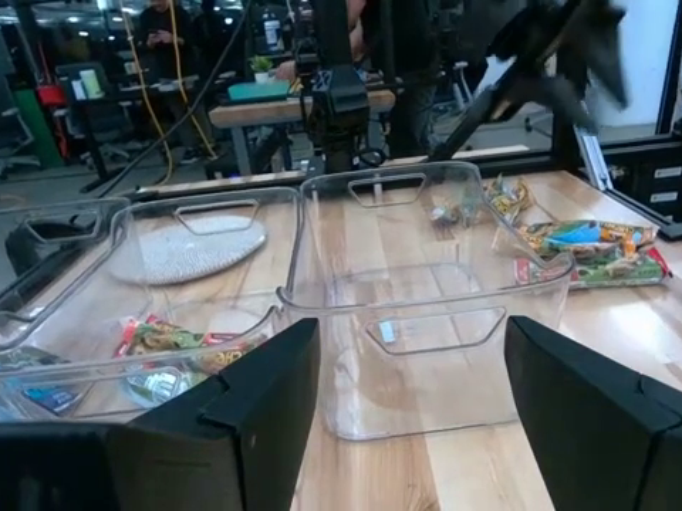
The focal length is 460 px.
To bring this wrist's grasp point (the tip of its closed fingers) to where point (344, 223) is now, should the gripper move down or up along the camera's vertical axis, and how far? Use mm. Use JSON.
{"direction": "up", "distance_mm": 64}

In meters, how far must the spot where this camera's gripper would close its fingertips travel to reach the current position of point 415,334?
0.139

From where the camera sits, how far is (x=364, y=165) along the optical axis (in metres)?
0.732

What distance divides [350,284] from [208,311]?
0.144 m

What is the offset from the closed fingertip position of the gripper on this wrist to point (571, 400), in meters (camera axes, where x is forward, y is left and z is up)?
(-0.034, -0.020, -0.004)

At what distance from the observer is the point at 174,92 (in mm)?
3476

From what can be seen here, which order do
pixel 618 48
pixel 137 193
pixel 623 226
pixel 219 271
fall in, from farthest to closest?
1. pixel 137 193
2. pixel 219 271
3. pixel 623 226
4. pixel 618 48

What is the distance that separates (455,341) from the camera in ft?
0.811

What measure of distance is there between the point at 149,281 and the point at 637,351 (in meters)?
0.488

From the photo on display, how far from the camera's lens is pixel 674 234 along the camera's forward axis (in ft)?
1.548

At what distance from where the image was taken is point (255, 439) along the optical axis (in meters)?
0.066

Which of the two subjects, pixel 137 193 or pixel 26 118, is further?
pixel 26 118

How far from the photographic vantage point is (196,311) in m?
0.470

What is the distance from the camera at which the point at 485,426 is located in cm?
28.6

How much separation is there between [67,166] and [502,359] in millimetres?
4659

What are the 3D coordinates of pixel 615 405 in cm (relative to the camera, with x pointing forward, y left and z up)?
(6.3, -3.9, -2.1)

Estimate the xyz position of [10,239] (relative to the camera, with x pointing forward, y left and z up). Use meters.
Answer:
(0.661, 0.452, 0.022)

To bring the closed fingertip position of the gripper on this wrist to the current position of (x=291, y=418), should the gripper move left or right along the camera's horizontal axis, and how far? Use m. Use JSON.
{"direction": "left", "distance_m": 0.027}

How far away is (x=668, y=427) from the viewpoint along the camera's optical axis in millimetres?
55

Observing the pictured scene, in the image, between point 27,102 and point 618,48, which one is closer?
point 618,48

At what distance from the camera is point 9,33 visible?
3.751 m

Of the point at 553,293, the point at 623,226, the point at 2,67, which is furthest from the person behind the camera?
the point at 2,67

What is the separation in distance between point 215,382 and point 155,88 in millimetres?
3847

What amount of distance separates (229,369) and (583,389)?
58mm

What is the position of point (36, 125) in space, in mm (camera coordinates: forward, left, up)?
(4008, 2531, 1084)

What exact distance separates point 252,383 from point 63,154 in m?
4.770

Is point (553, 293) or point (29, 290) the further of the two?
point (29, 290)
